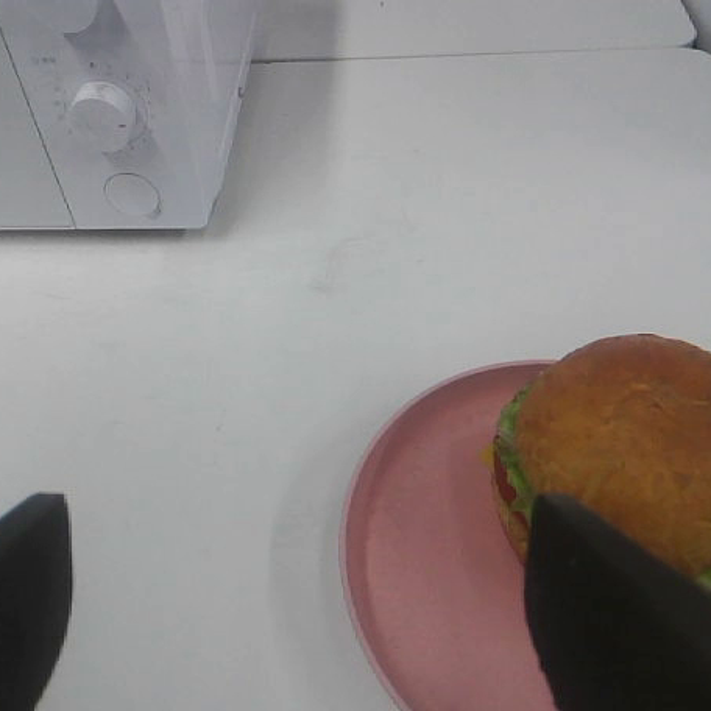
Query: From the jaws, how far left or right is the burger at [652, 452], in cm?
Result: right 13.2 cm
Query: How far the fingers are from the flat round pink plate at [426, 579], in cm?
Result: 26.1 cm
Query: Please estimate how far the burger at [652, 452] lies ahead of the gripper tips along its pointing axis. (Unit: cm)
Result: 15.1 cm
